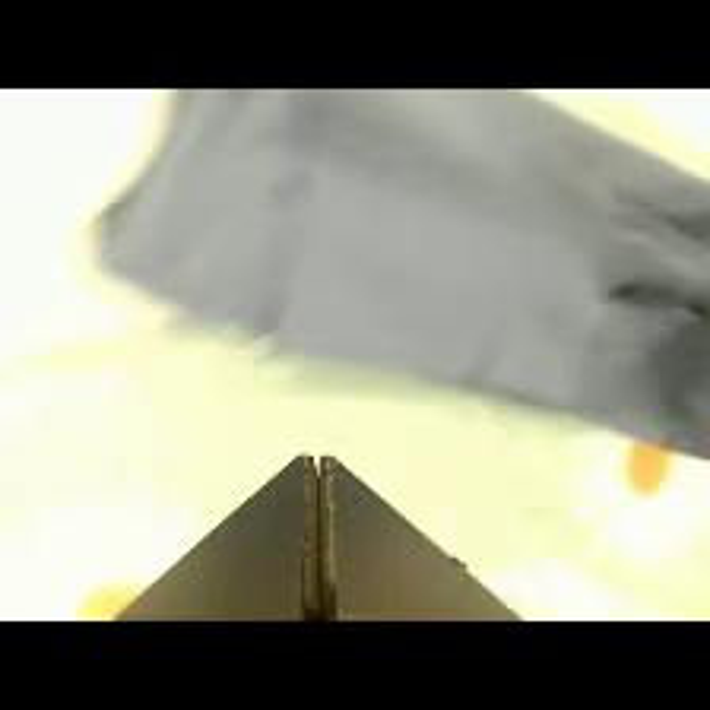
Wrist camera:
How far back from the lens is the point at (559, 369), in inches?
Around 17in
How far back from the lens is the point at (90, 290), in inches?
Around 13in
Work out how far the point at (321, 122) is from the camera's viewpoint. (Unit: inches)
Around 14in
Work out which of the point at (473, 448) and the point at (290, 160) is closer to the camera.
The point at (290, 160)
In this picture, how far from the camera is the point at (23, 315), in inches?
Around 12in
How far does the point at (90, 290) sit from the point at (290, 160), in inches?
Around 4in
